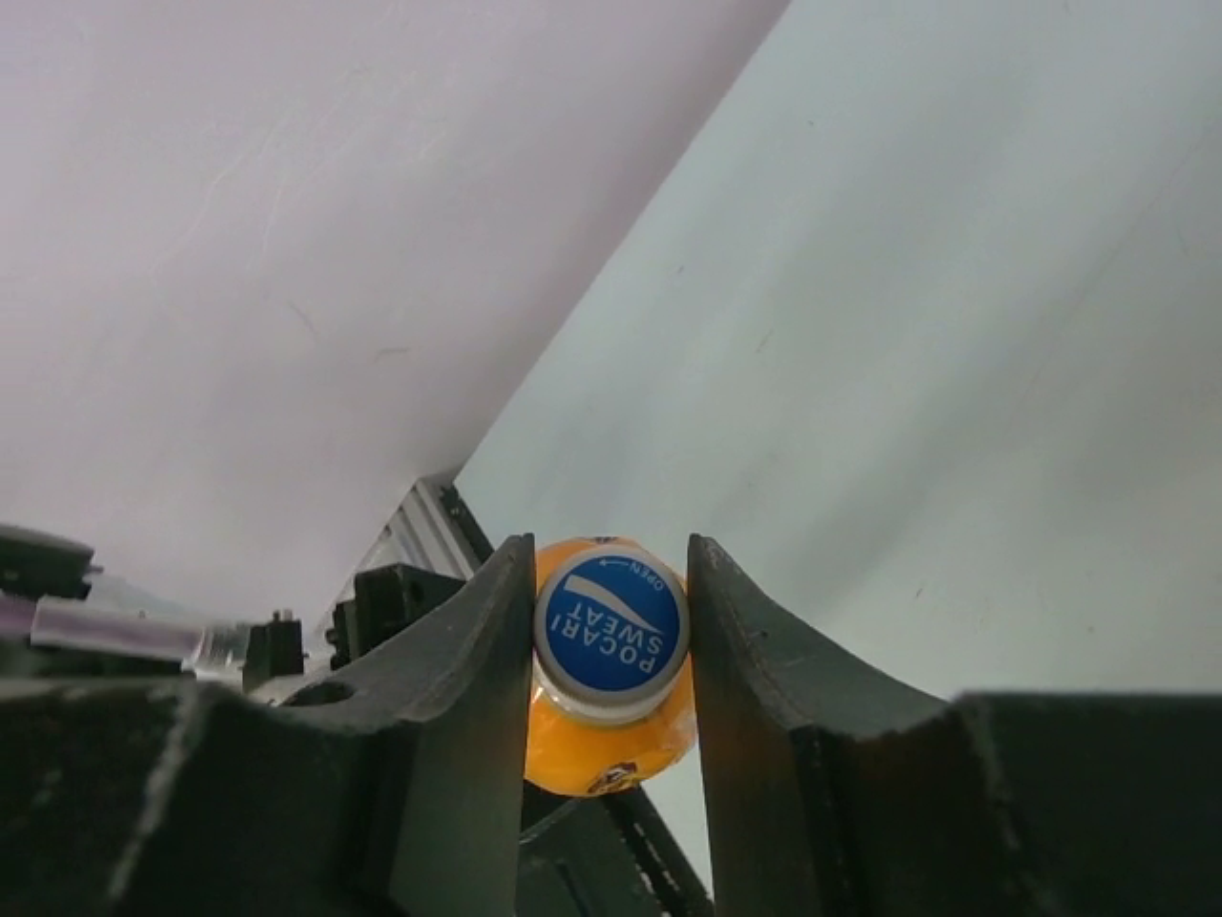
<question>the dark blue label at (613, 610) how wide</question>
<answer>Somewhere near 23mm.</answer>
<question>What's the depth of the yellow bottle at (613, 702) in this frame?</question>
<answer>I'd say 123mm.</answer>
<question>the depth at the dark blue label at (613, 610)?</question>
<answer>The camera is 129mm from the dark blue label at (613, 610).</answer>
